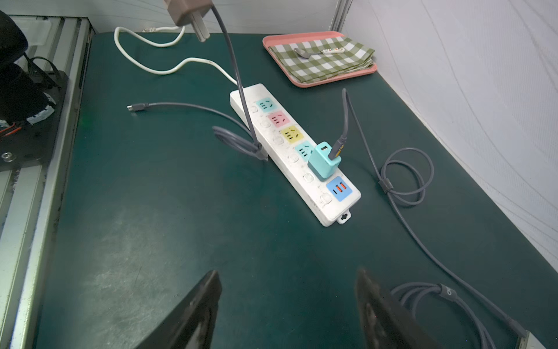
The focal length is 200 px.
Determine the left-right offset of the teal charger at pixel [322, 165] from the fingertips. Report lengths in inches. 2.2 right
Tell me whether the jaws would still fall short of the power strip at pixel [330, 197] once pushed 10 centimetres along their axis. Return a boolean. true
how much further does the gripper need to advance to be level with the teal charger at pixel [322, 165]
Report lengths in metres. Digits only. 0.220
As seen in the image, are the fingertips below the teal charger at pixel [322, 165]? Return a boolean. true
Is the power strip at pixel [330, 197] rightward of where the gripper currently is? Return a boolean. true
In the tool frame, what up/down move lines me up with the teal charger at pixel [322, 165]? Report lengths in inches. 1.8 down
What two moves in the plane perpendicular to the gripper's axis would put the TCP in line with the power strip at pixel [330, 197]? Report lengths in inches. 2.7 right / 3.5 down
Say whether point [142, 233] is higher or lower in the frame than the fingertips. higher
